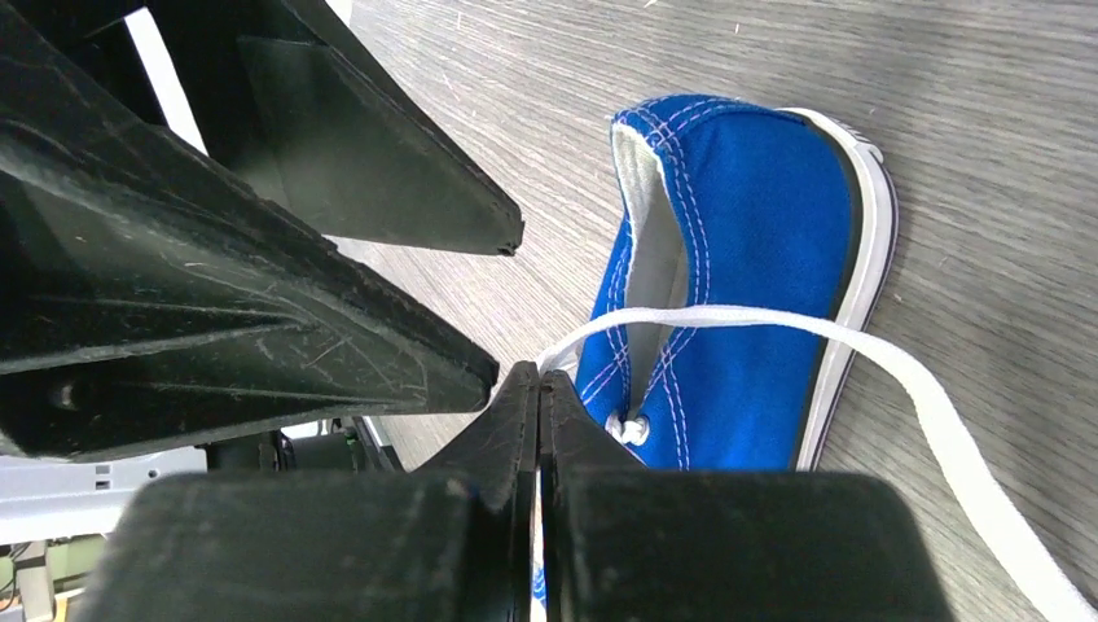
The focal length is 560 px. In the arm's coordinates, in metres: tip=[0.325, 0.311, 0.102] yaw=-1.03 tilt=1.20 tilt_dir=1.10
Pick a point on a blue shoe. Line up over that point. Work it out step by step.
Blue shoe: at (760, 197)
Going straight down, the gripper lands at: (540, 376)
Offset right in the picture ≈ 0.042 m
Offset up in the picture ≈ 0.046 m
Picture right, in the arm's axes = (cos(yaw), sin(yaw)) = (cos(-1.03), sin(-1.03)) = (0.515, -0.857)
Picture up, in the arm's axes = (-sin(yaw), cos(yaw)) = (0.857, 0.515)
Move = offset right × picture right + offset up × picture up = 0.042 × (0.515, -0.857) + 0.046 × (0.857, 0.515) = (0.061, -0.012) m
New position = tip + move = (0.325, 0.311) + (0.061, -0.012) = (0.386, 0.299) m
Distance to move = √(0.061² + (-0.012)²) = 0.062 m
Lined up before moving (within 0.02 m)? 0.062 ≥ 0.02, so no
